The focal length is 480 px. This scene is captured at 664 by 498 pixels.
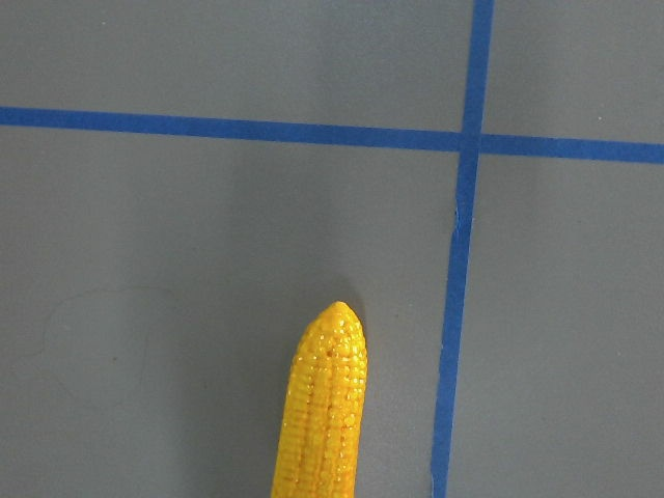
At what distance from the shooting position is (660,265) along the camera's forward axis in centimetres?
24.8

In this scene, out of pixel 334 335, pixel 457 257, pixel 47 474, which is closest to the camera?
pixel 334 335

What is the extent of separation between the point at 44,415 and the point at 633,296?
1.094ft

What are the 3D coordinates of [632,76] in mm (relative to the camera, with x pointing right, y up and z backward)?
(152, 87, -241)

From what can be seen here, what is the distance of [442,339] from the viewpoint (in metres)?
0.258

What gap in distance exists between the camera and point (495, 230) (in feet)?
0.825

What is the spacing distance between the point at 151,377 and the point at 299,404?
0.316ft

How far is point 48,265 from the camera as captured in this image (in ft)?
0.878

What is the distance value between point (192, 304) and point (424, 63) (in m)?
0.179

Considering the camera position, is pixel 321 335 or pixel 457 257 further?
pixel 457 257

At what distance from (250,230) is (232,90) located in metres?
0.075

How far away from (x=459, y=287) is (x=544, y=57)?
12.5cm

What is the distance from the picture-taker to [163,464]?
0.275m

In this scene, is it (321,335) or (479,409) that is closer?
(321,335)

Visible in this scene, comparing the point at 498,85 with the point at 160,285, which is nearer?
the point at 498,85

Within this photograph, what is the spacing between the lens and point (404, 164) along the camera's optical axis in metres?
0.252

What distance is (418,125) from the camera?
24.9 centimetres

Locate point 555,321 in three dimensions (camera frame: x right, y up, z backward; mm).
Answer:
(119, -39, -254)

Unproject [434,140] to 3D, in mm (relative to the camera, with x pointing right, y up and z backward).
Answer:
(53, 56, -249)

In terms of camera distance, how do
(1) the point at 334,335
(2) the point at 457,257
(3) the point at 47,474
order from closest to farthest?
(1) the point at 334,335 → (2) the point at 457,257 → (3) the point at 47,474

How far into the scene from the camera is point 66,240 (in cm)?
26.6

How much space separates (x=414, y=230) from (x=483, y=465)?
13.5cm

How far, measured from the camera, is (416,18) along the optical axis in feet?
0.803
